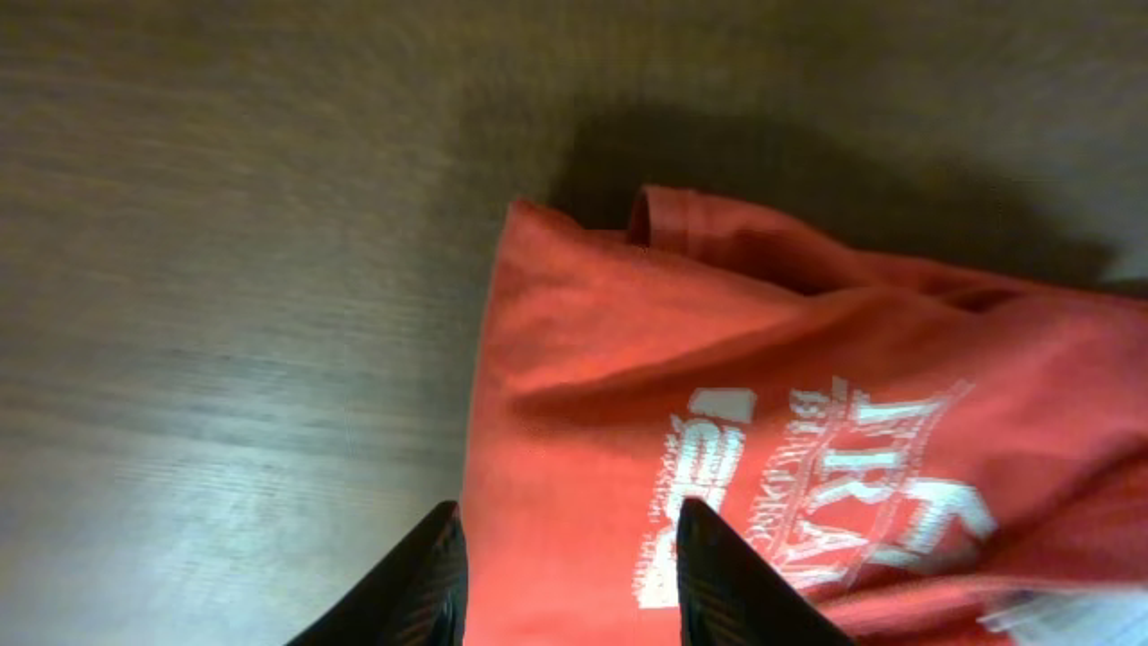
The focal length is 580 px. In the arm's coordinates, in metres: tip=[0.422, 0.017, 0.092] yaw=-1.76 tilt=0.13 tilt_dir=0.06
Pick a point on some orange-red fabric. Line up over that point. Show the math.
Orange-red fabric: pixel (887, 401)
Going straight down, the gripper lands at: (579, 386)
Gap right in the image ≈ 0.074 m
Gap up in the image ≈ 0.001 m
Image right, in the arm's axes = (cos(yaw), sin(yaw)) = (cos(-1.76), sin(-1.76)) = (-0.188, -0.982)
Image up, in the arm's axes = (-sin(yaw), cos(yaw)) = (0.982, -0.188)
Move = gap right × image right + gap up × image up = 0.074 × (-0.188, -0.982) + 0.001 × (0.982, -0.188) = (-0.013, -0.073) m
Target = tip + move = (0.422, 0.017) + (-0.013, -0.073) = (0.409, -0.056) m
Distance to move = √((-0.013)² + (-0.073)²) = 0.074 m
Lined up before the move (within 0.02 m)? 0.074 ≥ 0.02, so no
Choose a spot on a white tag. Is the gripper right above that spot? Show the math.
White tag: pixel (1043, 618)
Going straight down, the gripper lands at: (579, 386)
Gap right in the image ≈ 0.123 m
Gap up in the image ≈ -0.058 m
Image right, in the arm's axes = (cos(yaw), sin(yaw)) = (cos(-1.76), sin(-1.76)) = (-0.188, -0.982)
Image up, in the arm's axes = (-sin(yaw), cos(yaw)) = (0.982, -0.188)
Move = gap right × image right + gap up × image up = 0.123 × (-0.188, -0.982) + (-0.058) × (0.982, -0.188) = (-0.080, -0.110) m
Target = tip + move = (0.422, 0.017) + (-0.080, -0.110) = (0.342, -0.093) m
Distance to move = √((-0.080)² + (-0.110)²) = 0.136 m
Lined up (within 0.02 m)? 0.136 ≥ 0.02, so no
